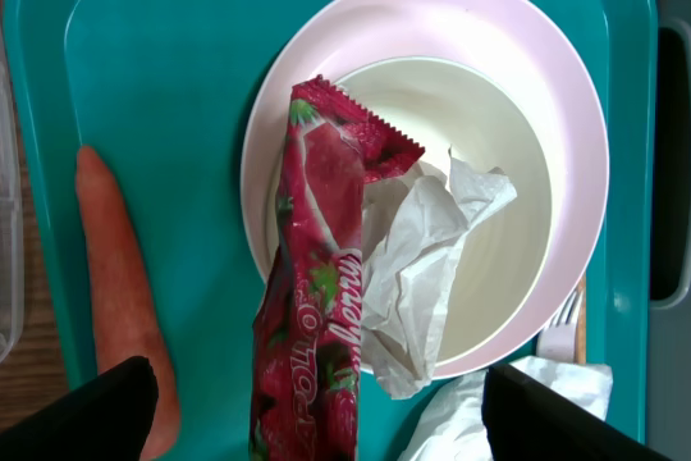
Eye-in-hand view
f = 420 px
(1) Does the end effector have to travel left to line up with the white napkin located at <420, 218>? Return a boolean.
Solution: False
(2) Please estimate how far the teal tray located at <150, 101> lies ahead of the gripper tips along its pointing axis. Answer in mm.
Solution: 111 millimetres.
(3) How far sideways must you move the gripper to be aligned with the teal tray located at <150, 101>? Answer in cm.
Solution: 7.2 centimetres to the left.
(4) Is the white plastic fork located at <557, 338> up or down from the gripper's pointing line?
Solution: Down.
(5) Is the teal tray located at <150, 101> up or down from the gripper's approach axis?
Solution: Up.
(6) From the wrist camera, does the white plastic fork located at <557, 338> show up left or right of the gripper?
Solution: Right.
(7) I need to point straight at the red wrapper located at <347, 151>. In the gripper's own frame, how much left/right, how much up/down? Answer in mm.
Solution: 9 millimetres to the right, then 38 millimetres up.
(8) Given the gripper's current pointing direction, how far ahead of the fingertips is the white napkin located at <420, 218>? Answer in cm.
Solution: 5.0 centimetres.
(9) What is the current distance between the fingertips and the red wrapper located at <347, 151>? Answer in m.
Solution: 0.066 metres.
